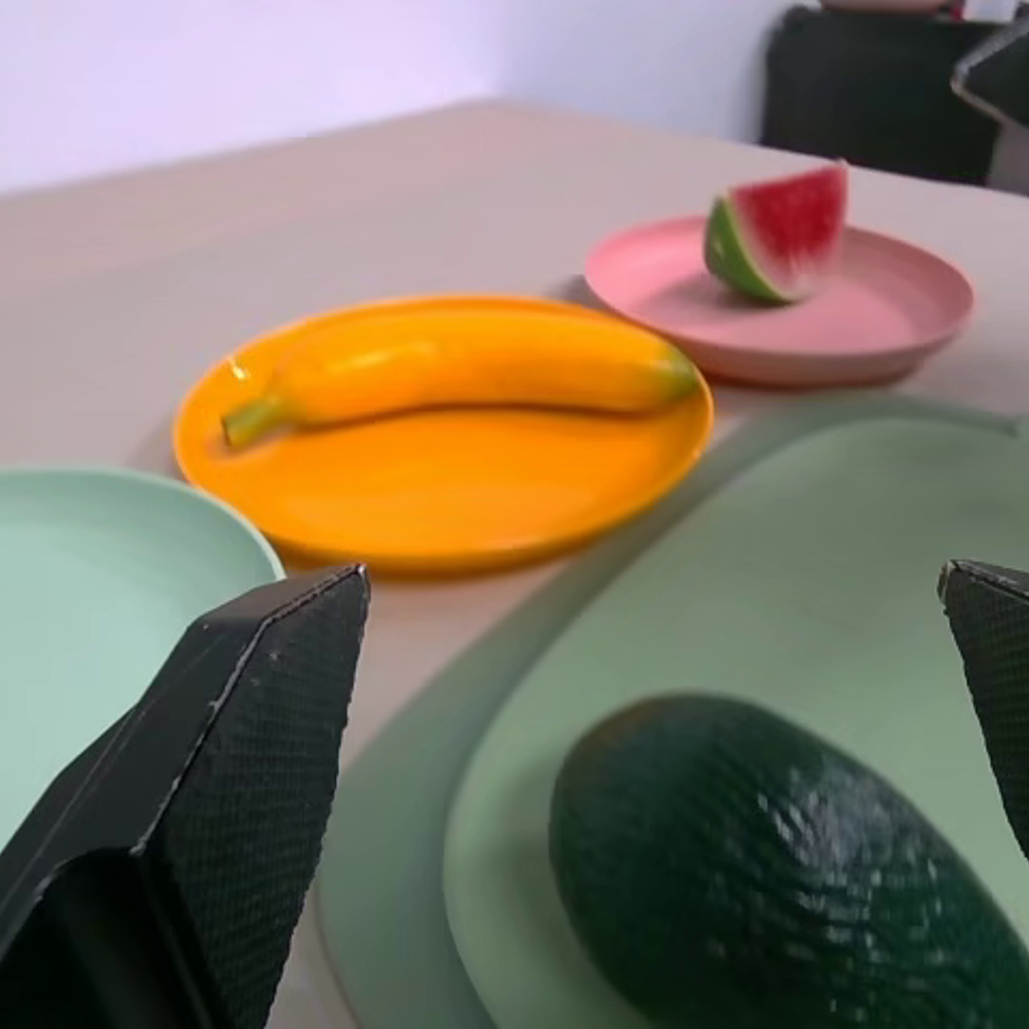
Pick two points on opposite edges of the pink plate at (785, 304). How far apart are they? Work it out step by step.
True span ≈ 17.4 cm
Edges: (595, 292), (967, 317)
Apparent span = √((967 - 595)² + (317 - 292)²) = 373 px
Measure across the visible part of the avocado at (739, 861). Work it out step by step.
True span ≈ 6.5 cm
Edges: (552, 861), (963, 861)
Apparent span = 963 - 552 = 411 px
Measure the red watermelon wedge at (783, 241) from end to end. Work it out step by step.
True span ≈ 6.0 cm
Edges: (768, 182), (798, 300)
Apparent span = √((798 - 768)² + (300 - 182)²) = 122 px
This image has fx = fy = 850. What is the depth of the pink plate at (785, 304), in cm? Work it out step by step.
Distance = focal length × true span / apparent span = 850 × 17.4 / 373 = 39.7 cm
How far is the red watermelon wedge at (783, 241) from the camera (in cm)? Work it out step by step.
Distance = focal length × true span / apparent span = 850 × 6.0 / 122 = 41.8 cm
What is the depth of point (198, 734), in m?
0.063
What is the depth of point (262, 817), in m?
0.071
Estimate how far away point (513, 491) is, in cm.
28.9
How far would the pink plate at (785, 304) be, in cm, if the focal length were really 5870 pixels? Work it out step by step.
Distance = focal length × true span / apparent span = 5870 × 17.4 / 373 = 273.8 cm
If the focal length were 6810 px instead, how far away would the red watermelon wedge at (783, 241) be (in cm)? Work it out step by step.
Distance = focal length × true span / apparent span = 6810 × 6.0 / 122 = 334.9 cm
